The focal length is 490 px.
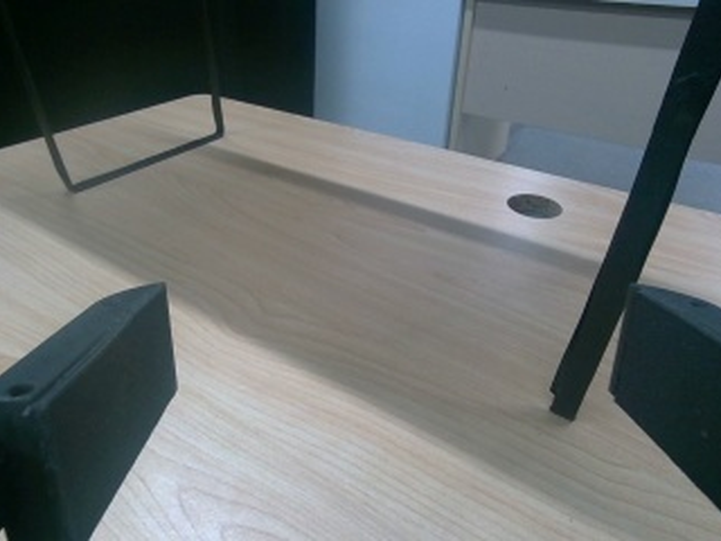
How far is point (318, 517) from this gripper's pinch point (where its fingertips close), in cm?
19.3

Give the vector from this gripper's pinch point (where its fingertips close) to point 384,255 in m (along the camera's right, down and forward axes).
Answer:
(0.017, -0.021, 0.372)

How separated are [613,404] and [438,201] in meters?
0.32

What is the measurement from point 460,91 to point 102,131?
1374mm

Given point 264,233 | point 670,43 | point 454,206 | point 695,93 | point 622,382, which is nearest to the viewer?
point 622,382

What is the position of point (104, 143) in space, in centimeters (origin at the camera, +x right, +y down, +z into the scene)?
(-39.2, -19.5, 73.9)

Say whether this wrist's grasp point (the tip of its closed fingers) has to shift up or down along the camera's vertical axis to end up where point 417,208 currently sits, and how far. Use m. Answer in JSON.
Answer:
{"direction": "up", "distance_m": 0.078}

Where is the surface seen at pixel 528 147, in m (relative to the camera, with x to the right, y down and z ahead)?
(0.893, -0.655, 2.628)

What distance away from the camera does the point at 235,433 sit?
0.30m

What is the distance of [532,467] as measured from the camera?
288mm

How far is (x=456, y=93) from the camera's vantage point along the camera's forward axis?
1821mm

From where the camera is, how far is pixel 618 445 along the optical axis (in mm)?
303

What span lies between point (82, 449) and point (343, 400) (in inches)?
10.77

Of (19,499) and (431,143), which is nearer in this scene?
(19,499)

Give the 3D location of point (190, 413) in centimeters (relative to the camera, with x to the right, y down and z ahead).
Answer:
(-11.0, 9.3, 31.4)

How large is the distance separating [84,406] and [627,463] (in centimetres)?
31.5

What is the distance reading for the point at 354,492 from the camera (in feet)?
0.89

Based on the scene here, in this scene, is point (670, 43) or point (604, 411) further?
point (670, 43)

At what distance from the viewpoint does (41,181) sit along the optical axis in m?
0.62

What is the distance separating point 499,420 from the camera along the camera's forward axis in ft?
1.04

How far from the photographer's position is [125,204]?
56.5 centimetres

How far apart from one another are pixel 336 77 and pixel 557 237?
1.68 m

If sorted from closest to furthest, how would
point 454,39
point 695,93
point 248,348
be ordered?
point 695,93 < point 248,348 < point 454,39

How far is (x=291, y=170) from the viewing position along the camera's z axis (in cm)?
66.6

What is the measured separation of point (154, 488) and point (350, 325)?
180mm

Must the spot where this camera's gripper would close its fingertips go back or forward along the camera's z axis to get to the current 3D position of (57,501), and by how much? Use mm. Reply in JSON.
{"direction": "back", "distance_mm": 55}

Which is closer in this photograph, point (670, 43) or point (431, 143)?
point (670, 43)
